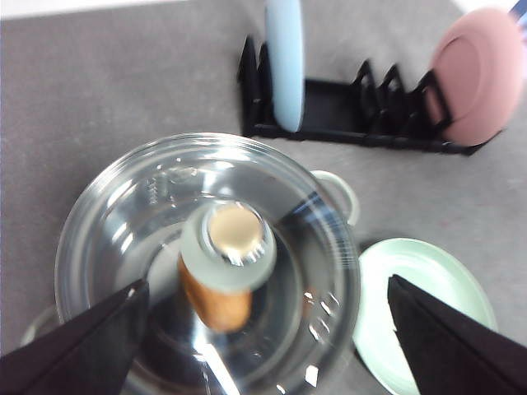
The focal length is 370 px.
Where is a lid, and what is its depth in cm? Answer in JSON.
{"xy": [293, 314], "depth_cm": 39.6}
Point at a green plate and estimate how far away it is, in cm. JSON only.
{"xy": [417, 261], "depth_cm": 52.4}
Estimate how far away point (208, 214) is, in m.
0.263
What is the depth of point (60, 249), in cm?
27.5
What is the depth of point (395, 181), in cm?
58.7
